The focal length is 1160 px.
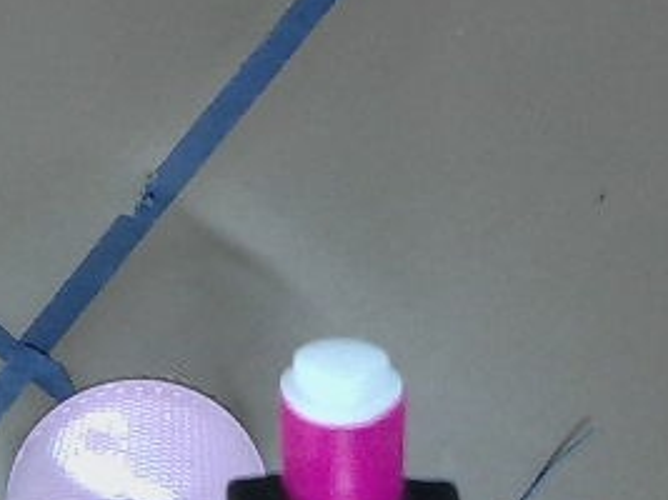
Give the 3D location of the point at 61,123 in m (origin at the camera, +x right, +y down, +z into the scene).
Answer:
(-0.083, -0.038, 0.347)

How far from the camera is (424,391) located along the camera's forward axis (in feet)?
1.247

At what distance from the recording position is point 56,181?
0.350 metres

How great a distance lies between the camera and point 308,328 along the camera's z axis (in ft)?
1.216

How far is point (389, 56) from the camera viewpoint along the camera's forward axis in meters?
0.355

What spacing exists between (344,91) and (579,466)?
0.476 ft

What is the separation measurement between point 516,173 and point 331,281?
0.067 m

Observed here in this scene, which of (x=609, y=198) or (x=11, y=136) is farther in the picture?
(x=609, y=198)

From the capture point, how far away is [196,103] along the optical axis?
1.150 ft

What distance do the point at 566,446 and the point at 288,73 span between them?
0.496 ft

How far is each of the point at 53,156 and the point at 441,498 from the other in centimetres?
22.6

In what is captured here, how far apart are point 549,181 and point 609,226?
0.025 m

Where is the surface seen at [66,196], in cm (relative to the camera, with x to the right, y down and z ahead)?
(-8.2, -1.6, 35.1)

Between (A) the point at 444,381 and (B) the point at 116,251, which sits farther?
(A) the point at 444,381

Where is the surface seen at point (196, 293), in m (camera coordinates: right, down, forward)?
(-0.043, 0.014, 0.363)

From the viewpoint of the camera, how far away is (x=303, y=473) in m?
0.151

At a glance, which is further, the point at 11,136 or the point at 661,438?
the point at 661,438

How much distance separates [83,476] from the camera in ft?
0.986

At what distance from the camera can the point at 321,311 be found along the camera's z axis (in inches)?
14.56

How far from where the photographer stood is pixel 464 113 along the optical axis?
36.2 cm

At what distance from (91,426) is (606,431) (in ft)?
0.549
